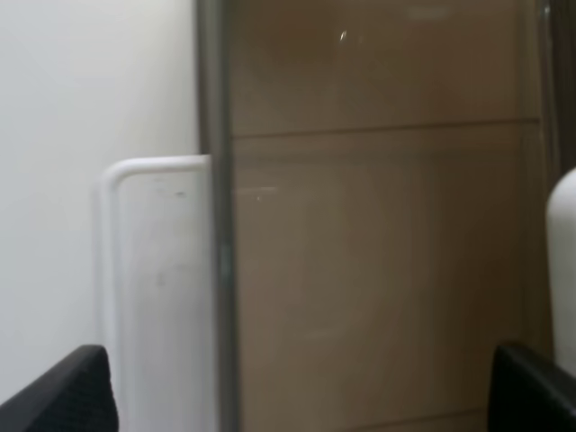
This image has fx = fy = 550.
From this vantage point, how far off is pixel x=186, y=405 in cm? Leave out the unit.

24.1

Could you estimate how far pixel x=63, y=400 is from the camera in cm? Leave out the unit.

9.1

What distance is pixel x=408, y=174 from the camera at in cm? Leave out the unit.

24.1

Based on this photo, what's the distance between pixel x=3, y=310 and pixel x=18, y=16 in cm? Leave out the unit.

11.7

